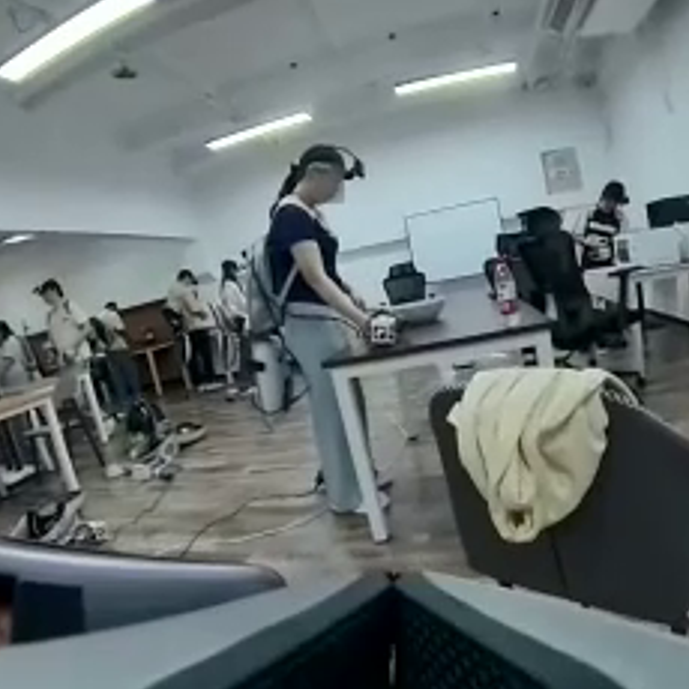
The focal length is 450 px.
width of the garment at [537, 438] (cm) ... 18
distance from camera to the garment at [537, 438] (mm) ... 448
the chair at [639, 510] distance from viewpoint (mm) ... 486
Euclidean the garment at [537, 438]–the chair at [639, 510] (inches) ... 7
